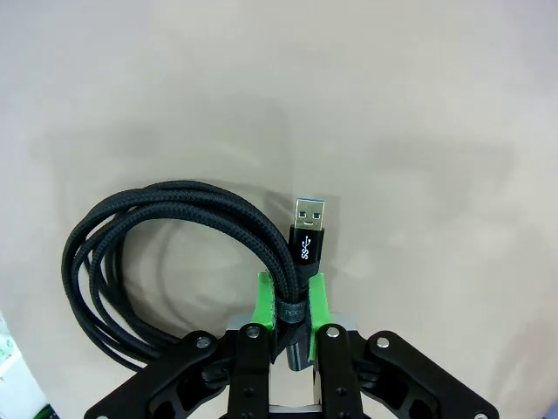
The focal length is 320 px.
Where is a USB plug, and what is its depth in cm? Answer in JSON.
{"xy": [310, 224], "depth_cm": 13.0}
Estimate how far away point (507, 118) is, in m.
0.132
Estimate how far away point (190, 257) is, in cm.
16.8
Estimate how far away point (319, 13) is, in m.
0.124
